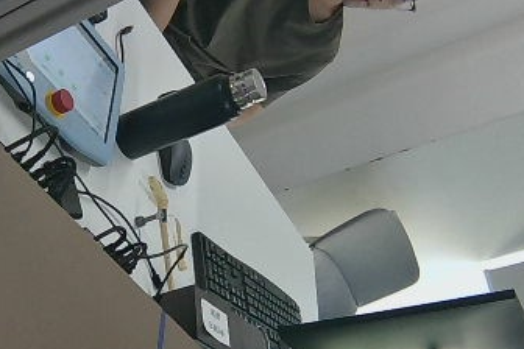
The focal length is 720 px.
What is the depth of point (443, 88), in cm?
234.8
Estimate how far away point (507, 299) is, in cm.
90.4
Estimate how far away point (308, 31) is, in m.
1.765
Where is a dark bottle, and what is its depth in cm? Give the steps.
Pixel: (205, 105)
Opposite edges: (181, 90), (198, 133)
Apparent size = √((198 - 181)² + (133 - 90)²) = 46 px
True size ≈ 6.7 cm
Distance from the camera = focal length × true size / apparent size = 720 × 6.7 / 46 = 104.9 cm
